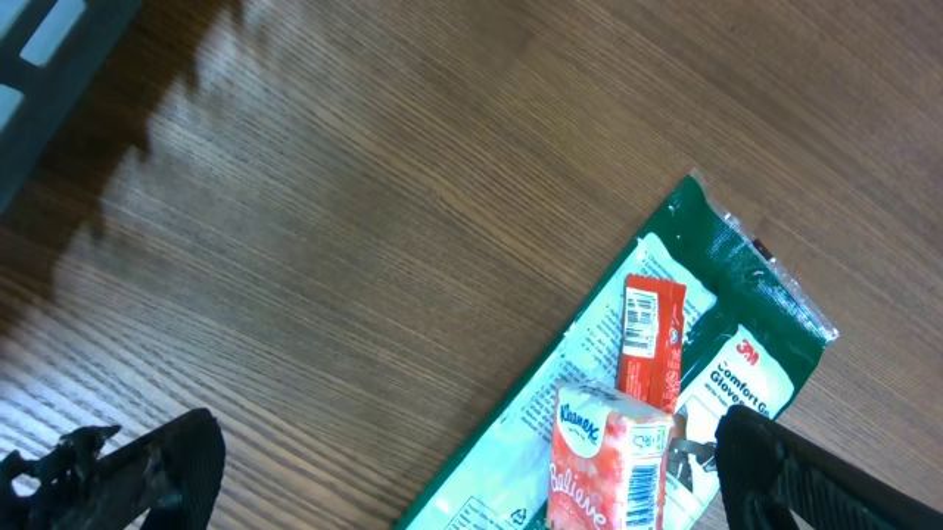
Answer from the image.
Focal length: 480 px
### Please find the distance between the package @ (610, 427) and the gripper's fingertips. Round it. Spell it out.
Eleven centimetres.

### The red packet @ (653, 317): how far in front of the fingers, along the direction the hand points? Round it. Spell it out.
Thirteen centimetres.

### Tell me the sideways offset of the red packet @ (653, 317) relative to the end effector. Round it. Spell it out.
Nine centimetres right.

